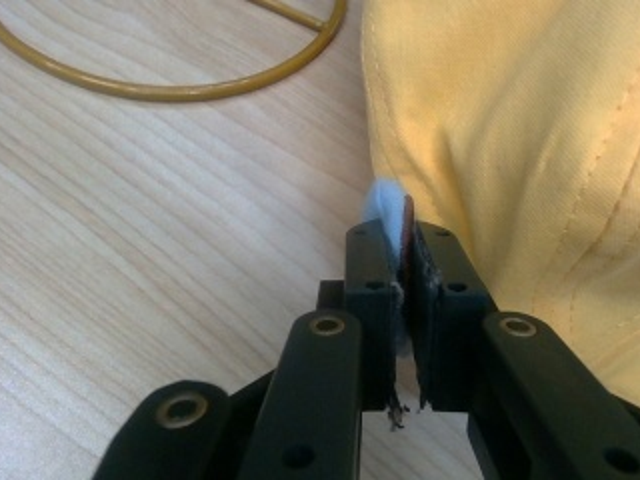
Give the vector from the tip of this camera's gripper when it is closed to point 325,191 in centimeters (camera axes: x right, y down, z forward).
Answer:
(-1.5, -2.5, 5.4)

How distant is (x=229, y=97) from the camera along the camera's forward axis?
0.176 meters

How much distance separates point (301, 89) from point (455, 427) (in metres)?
0.142

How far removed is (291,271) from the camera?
151mm

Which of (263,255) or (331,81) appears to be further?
(331,81)

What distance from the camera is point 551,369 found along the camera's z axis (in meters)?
0.059

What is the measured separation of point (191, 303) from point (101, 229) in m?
0.039

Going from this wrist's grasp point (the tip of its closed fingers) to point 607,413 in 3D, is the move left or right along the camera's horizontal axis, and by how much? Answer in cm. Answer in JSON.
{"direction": "right", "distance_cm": 1.7}

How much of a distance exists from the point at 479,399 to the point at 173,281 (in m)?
0.103

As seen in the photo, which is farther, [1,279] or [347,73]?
[347,73]

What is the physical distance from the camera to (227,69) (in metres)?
0.181

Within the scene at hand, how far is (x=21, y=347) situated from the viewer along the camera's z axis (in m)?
0.130

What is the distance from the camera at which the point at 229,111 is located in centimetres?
17.4

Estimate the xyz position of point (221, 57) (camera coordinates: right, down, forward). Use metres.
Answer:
(-0.041, -0.076, 0.183)

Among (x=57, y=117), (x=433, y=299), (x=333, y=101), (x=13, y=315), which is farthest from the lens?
(x=333, y=101)

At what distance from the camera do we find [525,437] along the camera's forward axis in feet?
0.177

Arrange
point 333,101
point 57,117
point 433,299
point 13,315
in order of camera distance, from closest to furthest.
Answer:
1. point 433,299
2. point 13,315
3. point 57,117
4. point 333,101

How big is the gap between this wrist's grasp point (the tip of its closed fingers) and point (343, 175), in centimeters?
6.7

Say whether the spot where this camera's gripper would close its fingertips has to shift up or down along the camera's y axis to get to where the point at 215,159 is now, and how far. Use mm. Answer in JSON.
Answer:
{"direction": "up", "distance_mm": 36}

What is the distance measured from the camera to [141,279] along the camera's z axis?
14.2cm

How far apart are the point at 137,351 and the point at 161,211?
0.047 meters

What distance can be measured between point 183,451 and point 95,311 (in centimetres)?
9.9

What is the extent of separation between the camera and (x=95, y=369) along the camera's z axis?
13.0 centimetres

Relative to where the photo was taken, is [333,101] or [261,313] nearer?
[261,313]

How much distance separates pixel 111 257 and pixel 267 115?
7.8 centimetres

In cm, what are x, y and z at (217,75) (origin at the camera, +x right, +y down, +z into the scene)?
(-4.1, -6.7, 17.9)

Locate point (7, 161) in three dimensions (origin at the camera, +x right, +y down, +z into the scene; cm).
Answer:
(-10.3, -2.6, 15.2)
